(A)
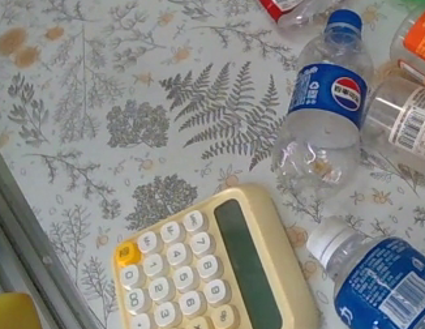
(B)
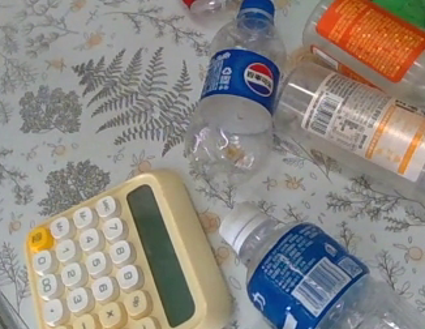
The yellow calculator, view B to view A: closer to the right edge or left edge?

right edge

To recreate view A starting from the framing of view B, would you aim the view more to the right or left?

left

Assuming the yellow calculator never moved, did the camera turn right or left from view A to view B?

right

